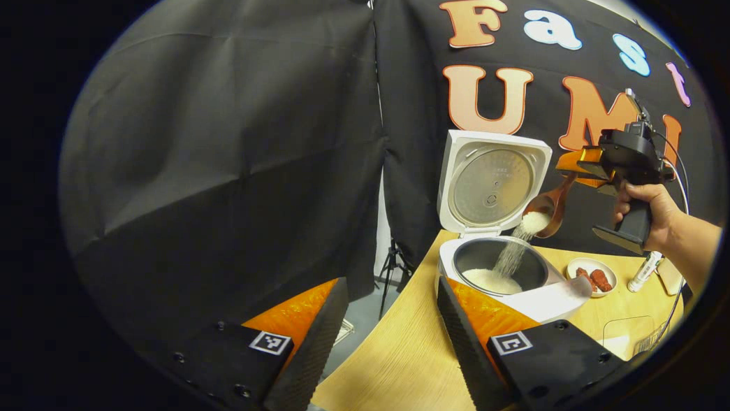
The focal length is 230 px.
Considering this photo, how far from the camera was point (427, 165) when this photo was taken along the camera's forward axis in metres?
0.910

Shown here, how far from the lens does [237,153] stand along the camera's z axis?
0.412 metres

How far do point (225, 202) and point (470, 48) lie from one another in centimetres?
95.8

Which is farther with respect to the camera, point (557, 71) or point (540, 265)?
point (557, 71)

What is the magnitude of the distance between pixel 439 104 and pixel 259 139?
2.243 feet

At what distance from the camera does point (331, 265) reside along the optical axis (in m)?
0.785

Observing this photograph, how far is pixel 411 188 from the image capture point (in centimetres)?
98.4

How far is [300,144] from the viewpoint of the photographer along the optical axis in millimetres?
567

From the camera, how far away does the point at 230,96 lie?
358 mm

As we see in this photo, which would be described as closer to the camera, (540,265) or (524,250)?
(540,265)

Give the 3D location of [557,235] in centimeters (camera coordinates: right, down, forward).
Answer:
(72.1, 14.8, 60.7)

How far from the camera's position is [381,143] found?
91.7 cm

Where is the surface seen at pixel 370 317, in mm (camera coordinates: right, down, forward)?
(15, 771, 1197)

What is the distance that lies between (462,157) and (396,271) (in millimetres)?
1040

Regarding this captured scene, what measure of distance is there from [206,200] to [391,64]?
0.883m

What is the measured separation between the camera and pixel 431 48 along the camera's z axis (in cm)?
66.6

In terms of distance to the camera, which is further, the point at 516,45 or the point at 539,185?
the point at 516,45

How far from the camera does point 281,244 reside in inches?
22.37

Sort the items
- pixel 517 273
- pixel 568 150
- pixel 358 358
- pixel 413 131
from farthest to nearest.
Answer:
pixel 413 131 > pixel 568 150 > pixel 517 273 > pixel 358 358

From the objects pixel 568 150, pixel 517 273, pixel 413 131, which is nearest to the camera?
pixel 517 273

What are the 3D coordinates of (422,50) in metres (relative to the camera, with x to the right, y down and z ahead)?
(0.219, -0.723, 0.688)

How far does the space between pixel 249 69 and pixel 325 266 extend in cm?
71.3

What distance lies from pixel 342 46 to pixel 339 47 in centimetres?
2.3
